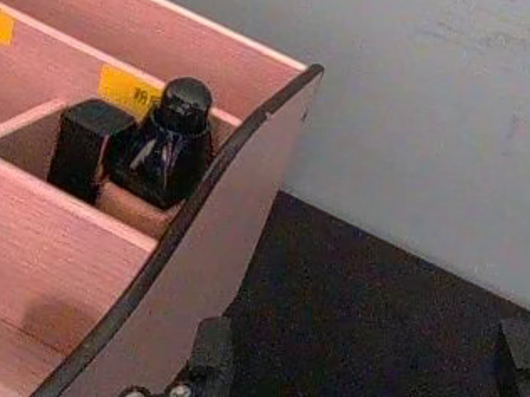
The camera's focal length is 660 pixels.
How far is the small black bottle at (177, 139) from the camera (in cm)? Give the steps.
Actual span ~ 4.1 cm
Edges: (142, 196), (208, 91)
Apparent span = sqrt((208 - 142)**2 + (196 - 91)**2) = 124 px
Distance from the camera = focal length * actual span / apparent span = 660 * 4.1 / 124 = 21.8 cm
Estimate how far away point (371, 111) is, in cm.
42.6
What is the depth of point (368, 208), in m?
0.452
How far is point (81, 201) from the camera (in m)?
0.210
